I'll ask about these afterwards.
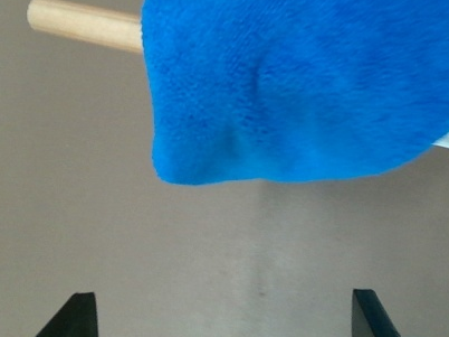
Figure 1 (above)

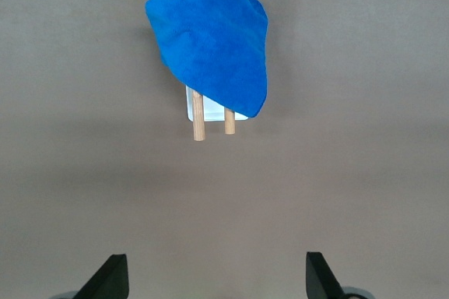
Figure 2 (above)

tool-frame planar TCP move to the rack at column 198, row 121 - 4.2 cm left, 7.1 cm up
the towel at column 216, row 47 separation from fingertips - 26.7 cm
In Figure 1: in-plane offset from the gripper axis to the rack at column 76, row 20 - 6.1 cm left, 10.7 cm up
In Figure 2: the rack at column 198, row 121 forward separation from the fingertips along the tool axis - 24.1 cm
